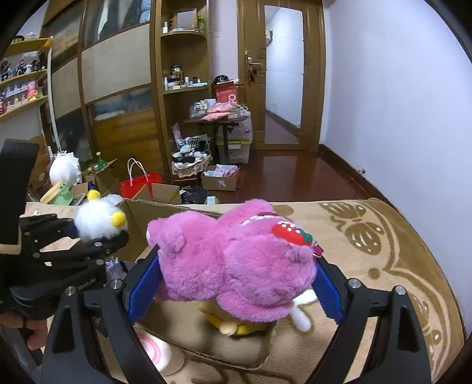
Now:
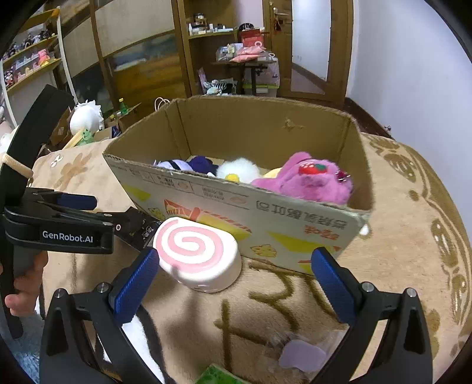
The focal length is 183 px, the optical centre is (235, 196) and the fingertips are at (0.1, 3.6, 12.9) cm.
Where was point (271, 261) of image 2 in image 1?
[208, 358]
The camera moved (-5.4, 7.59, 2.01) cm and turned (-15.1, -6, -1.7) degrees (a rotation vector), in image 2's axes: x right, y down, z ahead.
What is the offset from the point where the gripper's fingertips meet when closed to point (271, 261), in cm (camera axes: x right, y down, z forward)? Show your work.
In image 1: (208, 358)
Lens distortion: too large to triangulate
Estimated depth ≈ 16.9 cm
Right of the camera ≈ 3.6 cm
Down from the camera ≈ 6.4 cm
Offset = (right, down, depth) - fingertips = (3.6, 6.4, 16.9) - (0.1, 3.6, 12.9) = (3.5, 2.8, 4.0) cm
Between the fingers? no
